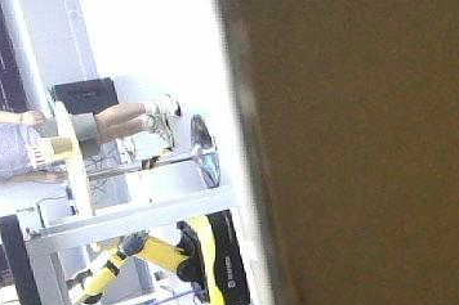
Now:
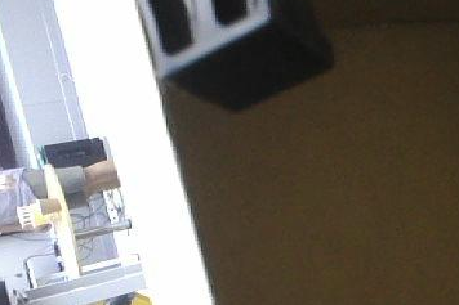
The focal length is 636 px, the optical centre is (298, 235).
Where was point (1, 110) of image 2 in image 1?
[10, 47]
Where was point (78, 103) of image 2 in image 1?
[87, 42]
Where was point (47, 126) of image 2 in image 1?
[57, 65]
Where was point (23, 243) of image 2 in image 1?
[35, 186]
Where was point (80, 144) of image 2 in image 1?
[90, 84]
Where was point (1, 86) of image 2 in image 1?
[9, 23]
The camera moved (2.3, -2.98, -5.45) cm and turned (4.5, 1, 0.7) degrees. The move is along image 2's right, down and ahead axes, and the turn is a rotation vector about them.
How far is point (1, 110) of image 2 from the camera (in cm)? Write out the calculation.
Same point in image 1: (10, 47)
Lens distortion: small
Corrected for the turn = (10, 47) rotated by (-4.5, -1, -0.7) degrees = (0, 102)
Parallax in y = 102 - 110 = -8 px, too small to triangulate
Depth by eye ≈ 397.4 cm
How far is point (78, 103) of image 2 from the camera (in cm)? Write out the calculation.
Same point in image 1: (87, 42)
Lens distortion: small
Corrected for the turn = (87, 42) rotated by (-4.5, -1, -0.7) degrees = (77, 97)
Parallax in y = 97 - 103 = -6 px, too small to triangulate
Depth by eye ≈ 411.8 cm
